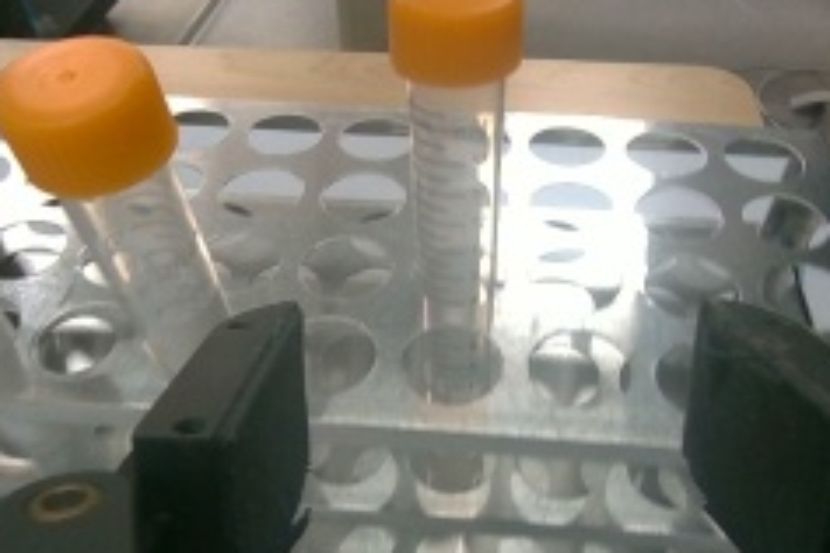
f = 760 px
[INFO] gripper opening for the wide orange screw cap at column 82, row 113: 19 mm
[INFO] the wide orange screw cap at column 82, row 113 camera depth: 92 mm
